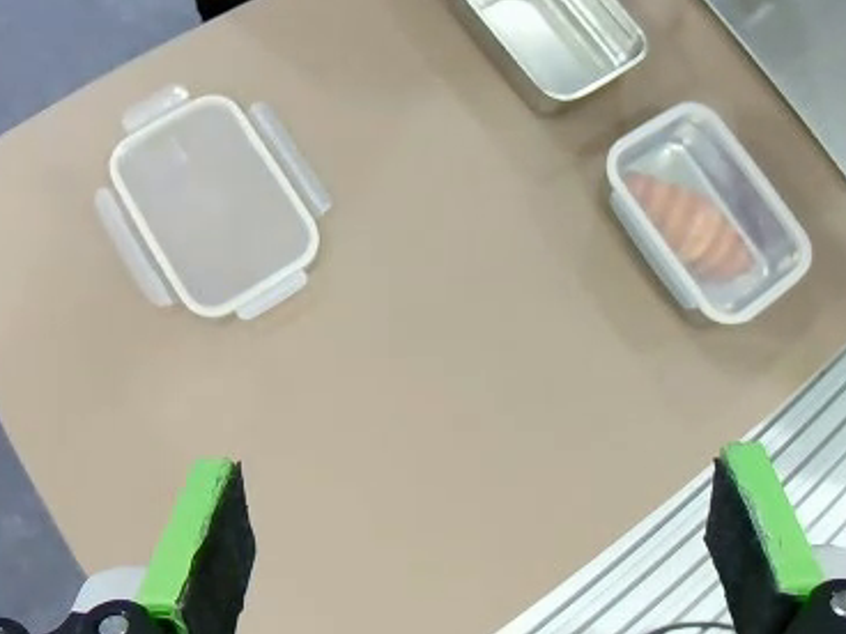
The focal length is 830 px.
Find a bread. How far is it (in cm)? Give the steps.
Position in the image: (688, 219)
Edges: (652, 177), (735, 275)
Size in the image = √((735 − 652)² + (275 − 177)²) = 128 px
Physical size ≈ 12.1 cm
Distance from the camera = focal length × physical size ÷ size in the image = 830 × 12.1 ÷ 128 = 78.5 cm
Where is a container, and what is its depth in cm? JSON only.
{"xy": [550, 24], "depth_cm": 81.3}
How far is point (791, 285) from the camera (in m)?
0.70
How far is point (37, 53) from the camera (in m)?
1.58
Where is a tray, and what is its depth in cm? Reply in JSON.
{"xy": [835, 24], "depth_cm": 89.1}
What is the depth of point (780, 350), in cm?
74.4
